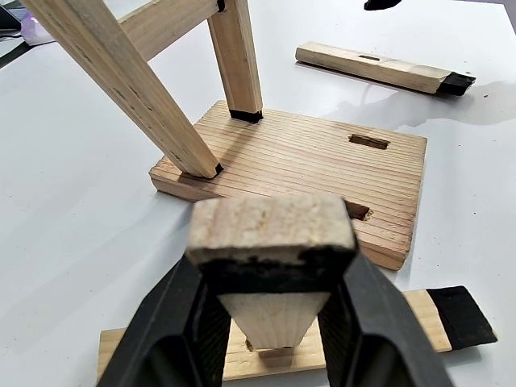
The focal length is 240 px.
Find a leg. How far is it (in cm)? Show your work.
Location: (230, 26)
Opposite edges: (218, 64), (255, 58)
Apparent span = sqrt((255 - 218)**2 + (64 - 58)**2) = 37 px
Actual span ~ 3.6 cm
Distance = focal length * actual span / apparent span = 240 * 3.6 / 37 = 23.4 cm
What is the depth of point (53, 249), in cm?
22.0
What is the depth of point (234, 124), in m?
0.282
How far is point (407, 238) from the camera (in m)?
0.177
